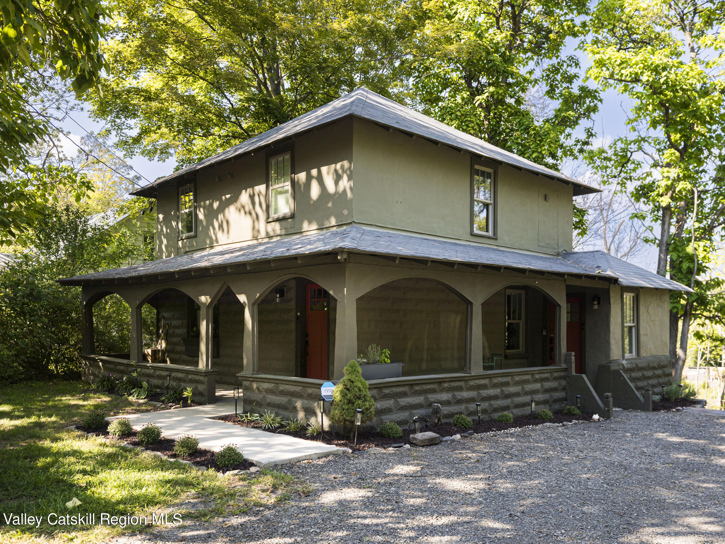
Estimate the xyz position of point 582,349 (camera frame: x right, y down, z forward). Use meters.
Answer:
(5.63, 1.99, 14.33)

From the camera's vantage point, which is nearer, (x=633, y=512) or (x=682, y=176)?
(x=633, y=512)

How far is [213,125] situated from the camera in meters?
22.1

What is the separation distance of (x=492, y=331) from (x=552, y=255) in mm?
2637

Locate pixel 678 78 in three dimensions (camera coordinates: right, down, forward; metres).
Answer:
(9.72, -5.95, 17.28)

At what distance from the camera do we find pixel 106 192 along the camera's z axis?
3808 centimetres

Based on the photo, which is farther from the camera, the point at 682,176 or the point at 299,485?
the point at 682,176

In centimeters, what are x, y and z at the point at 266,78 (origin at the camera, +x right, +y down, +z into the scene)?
(-399, -803, 2302)

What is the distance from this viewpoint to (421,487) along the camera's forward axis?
6.22 meters

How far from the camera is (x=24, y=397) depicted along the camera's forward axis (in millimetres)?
12353

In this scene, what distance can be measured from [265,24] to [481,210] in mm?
11990

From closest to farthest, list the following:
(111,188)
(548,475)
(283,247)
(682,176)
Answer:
(548,475)
(283,247)
(682,176)
(111,188)

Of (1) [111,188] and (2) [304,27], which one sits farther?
(1) [111,188]

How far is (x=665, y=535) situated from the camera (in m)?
5.02

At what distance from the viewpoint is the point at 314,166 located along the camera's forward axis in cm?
1124

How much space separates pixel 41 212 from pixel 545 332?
12.4m

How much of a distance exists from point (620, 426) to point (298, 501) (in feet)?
25.0

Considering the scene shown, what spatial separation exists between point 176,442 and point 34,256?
13.5 m

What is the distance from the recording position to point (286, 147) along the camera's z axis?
1191 cm

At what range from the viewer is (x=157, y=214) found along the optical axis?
53.1ft

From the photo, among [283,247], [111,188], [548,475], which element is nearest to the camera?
[548,475]

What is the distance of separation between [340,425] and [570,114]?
18.0 meters

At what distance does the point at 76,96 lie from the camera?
619cm
